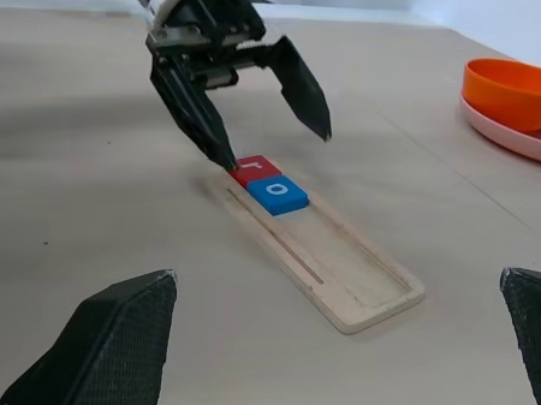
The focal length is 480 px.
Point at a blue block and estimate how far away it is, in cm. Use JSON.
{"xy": [278, 194], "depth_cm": 30.9}
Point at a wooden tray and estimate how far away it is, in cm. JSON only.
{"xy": [357, 286], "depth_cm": 25.8}
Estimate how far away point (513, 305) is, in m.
0.096
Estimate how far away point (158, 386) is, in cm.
8.9
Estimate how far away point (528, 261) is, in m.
0.297
